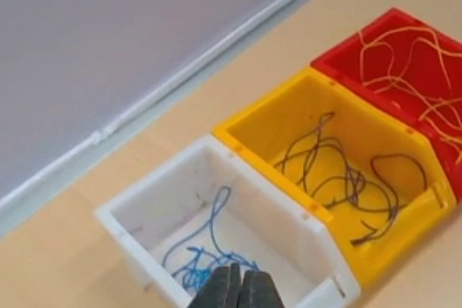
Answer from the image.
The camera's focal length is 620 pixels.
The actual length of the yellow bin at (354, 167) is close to 18.2 cm.
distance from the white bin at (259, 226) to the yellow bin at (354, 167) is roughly 11.5 cm
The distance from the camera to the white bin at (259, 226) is 53.9 cm.
